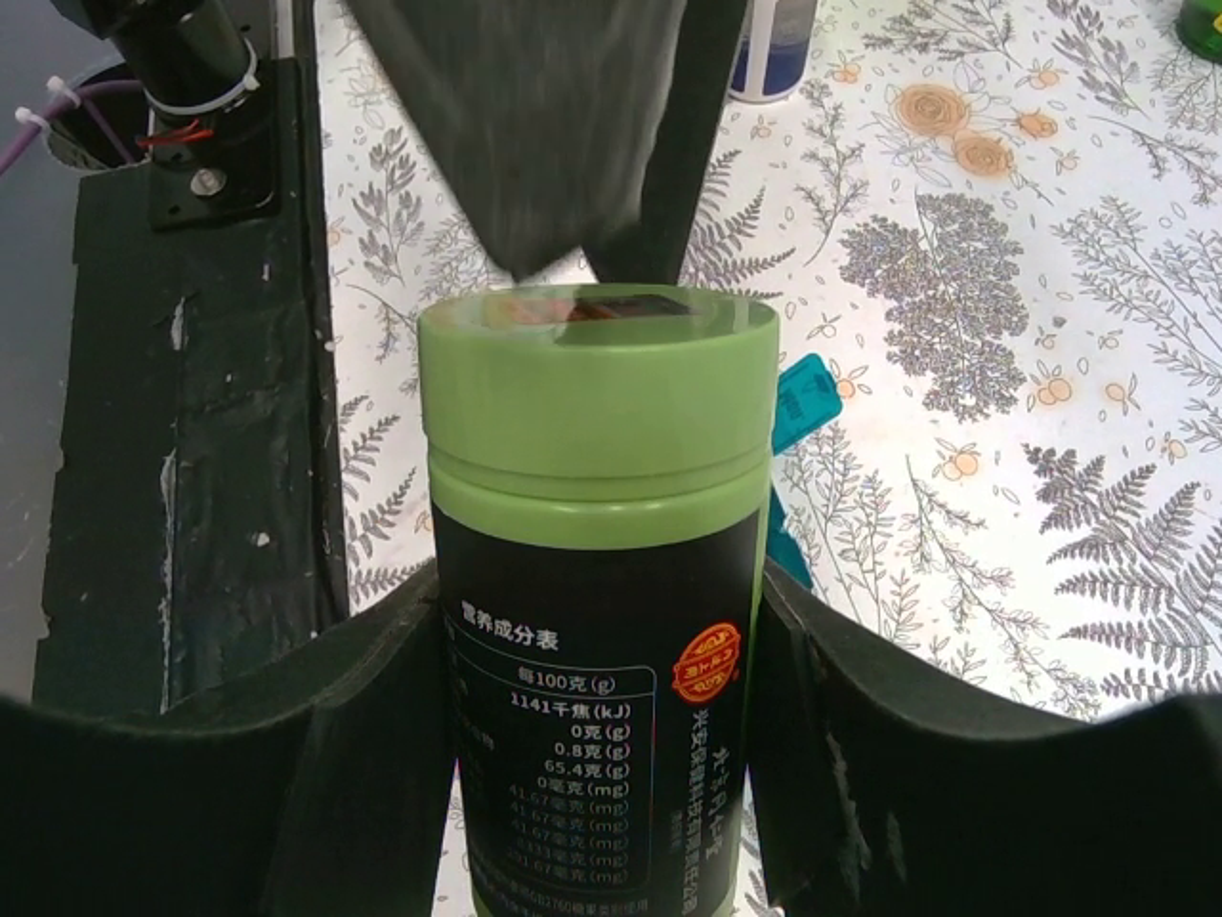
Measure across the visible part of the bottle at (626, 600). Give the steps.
Real span ≈ 4.4 cm
Edges: (442, 600), (757, 600)
Apparent span = 757 - 442 = 315 px
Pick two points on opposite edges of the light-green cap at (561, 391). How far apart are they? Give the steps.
Real span ≈ 4.4 cm
Edges: (422, 391), (774, 391)
Apparent span = 774 - 422 = 352 px
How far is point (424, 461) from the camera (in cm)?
33.5
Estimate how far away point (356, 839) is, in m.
0.080
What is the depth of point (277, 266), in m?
0.391
